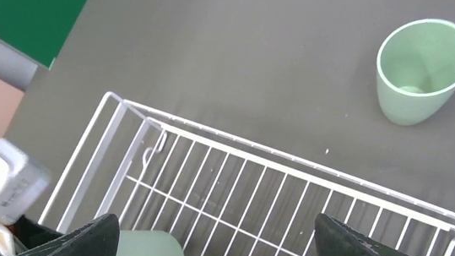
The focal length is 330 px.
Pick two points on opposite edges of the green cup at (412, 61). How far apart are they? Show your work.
Actual span: about 7.9 cm
Edge pixels: (386, 38), (450, 95)
Span in pixels = sqrt((450 - 386)^2 + (95 - 38)^2) = 86 px
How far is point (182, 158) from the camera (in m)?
0.485
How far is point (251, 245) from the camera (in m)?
0.420
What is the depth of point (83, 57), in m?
0.613
